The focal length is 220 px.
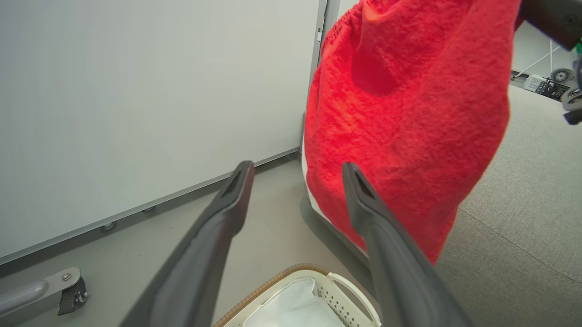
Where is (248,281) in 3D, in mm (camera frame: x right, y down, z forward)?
(-104, 307, 531)

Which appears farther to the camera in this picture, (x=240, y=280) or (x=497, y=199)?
(x=240, y=280)

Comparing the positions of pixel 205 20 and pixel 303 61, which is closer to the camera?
pixel 205 20

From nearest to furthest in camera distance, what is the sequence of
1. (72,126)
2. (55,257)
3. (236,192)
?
(236,192)
(72,126)
(55,257)

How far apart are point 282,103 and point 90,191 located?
55.6cm

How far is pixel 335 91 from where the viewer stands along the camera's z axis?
170 mm

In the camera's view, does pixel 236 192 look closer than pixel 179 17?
Yes

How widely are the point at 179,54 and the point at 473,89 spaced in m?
0.527

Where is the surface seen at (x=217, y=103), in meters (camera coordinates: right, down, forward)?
(-0.194, -0.138, 0.584)

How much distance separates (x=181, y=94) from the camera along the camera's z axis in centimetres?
51.6

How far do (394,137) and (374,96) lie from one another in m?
0.039

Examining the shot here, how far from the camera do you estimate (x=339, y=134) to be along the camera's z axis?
0.536 feet

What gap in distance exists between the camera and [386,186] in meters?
0.136

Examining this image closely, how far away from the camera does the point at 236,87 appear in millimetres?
593

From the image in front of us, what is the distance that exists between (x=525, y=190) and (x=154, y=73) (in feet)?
2.358

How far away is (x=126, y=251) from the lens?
0.561 metres

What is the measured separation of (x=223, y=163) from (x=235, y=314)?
0.435 metres

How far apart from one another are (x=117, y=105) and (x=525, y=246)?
0.743m

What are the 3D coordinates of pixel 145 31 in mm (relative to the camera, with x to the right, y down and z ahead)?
(-279, -240, 412)

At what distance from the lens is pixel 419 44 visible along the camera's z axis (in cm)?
13.5

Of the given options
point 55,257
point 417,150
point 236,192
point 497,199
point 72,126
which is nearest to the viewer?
point 236,192

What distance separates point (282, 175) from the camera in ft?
2.810

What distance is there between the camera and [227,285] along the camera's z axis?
20.32 inches
